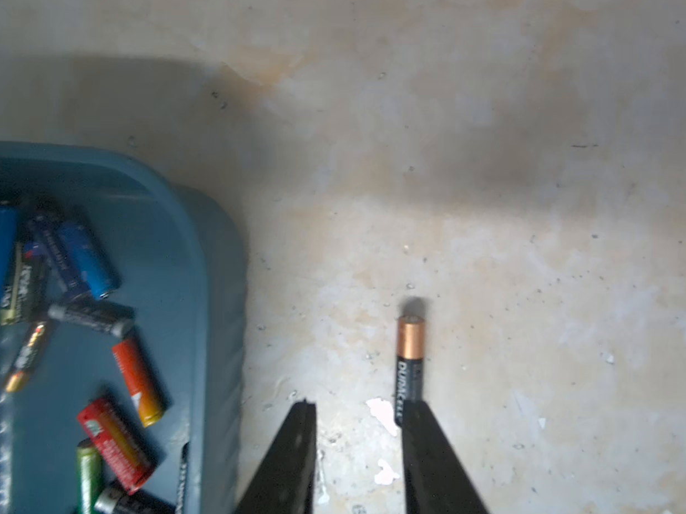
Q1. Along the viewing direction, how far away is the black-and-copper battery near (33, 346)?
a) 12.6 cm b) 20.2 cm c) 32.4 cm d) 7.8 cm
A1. b)

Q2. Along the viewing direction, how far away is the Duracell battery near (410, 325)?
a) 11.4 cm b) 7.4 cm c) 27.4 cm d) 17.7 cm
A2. d)

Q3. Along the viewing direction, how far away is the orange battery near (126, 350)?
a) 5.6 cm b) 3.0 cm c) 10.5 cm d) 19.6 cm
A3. d)

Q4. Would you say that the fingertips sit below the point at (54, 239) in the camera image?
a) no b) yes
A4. b)

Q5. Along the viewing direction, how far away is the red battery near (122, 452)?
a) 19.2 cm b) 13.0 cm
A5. a)

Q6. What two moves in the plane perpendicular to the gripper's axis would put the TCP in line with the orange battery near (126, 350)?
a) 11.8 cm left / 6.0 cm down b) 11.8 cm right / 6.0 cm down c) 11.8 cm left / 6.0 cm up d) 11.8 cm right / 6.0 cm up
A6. a)

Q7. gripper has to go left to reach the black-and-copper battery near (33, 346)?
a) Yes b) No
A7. a)

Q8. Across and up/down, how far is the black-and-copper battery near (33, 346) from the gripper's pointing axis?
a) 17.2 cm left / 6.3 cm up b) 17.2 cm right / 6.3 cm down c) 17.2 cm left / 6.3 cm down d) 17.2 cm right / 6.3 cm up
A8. c)

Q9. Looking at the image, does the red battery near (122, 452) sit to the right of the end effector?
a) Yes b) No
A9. b)

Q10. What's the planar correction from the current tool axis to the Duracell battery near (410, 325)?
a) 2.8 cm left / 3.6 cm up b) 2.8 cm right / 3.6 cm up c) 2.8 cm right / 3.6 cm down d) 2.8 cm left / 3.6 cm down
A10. c)

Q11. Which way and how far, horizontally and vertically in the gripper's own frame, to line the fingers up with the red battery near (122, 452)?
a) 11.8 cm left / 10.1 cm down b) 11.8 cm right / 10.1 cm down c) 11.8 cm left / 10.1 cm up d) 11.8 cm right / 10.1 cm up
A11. a)

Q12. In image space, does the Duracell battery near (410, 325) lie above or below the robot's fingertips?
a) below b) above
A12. b)

